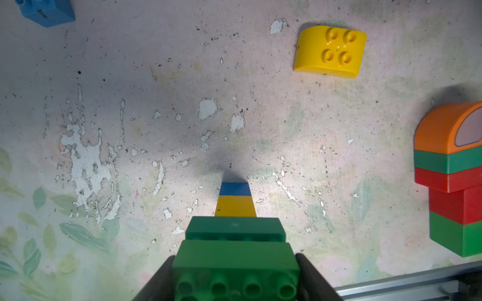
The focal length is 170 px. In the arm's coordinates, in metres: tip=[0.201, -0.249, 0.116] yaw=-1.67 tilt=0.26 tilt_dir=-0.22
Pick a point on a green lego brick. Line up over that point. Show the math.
Green lego brick: pixel (220, 270)
Where the gripper would land: (235, 256)
Gap right in the image ~ -0.008 m
Gap up in the image ~ 0.008 m, ignoring height (the point only appears below the landing spot because of the viewpoint)
Image right, in the arm's axes = (cos(yaw), sin(yaw)) = (cos(-1.67), sin(-1.67)) = (-0.099, -0.995)
Image up, in the arm's axes = (-sin(yaw), cos(yaw)) = (0.995, -0.099)
Move = gap right * image right + gap up * image up = -0.008 * (-0.099, -0.995) + 0.008 * (0.995, -0.099) = (0.009, 0.007) m
Goal = tip + move = (0.201, -0.249) + (0.009, 0.007) = (0.210, -0.242) m
Distance to move = sqrt(0.009**2 + 0.007**2) = 0.011 m
Lined up before the move (within 0.02 m)? 0.011 < 0.02, so yes
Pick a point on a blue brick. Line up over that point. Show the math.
Blue brick: pixel (49, 13)
Where the gripper would land: (235, 256)
Gap right in the image ~ -0.163 m
Gap up in the image ~ 0.159 m
Image right, in the arm's axes = (cos(yaw), sin(yaw)) = (cos(-1.67), sin(-1.67)) = (-0.099, -0.995)
Image up, in the arm's axes = (-sin(yaw), cos(yaw)) = (0.995, -0.099)
Move = gap right * image right + gap up * image up = -0.163 * (-0.099, -0.995) + 0.159 * (0.995, -0.099) = (0.174, 0.146) m
Goal = tip + move = (0.201, -0.249) + (0.174, 0.146) = (0.375, -0.103) m
Distance to move = sqrt(0.174**2 + 0.146**2) = 0.227 m
Lined up before the move (within 0.02 m)? 0.227 >= 0.02, so no
